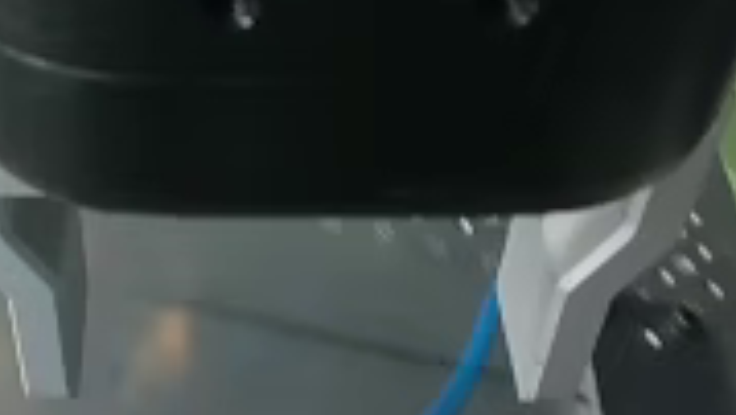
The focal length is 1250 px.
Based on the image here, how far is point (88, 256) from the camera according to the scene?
0.376 meters

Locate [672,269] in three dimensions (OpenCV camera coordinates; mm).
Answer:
(112, 24, 484)

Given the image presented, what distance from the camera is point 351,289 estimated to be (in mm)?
410

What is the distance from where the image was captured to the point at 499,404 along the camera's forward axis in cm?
39.7

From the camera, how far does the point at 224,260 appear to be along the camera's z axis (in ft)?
1.305

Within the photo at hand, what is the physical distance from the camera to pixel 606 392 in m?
0.413

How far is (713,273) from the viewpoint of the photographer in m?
0.491

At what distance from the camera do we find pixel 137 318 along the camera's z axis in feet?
1.200

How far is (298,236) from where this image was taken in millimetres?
420

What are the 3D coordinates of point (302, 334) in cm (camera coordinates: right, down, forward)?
(-2.0, 3.9, 38.7)

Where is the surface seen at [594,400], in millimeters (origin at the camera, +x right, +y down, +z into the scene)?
(72, 63, 411)

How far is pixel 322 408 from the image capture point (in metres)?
0.368
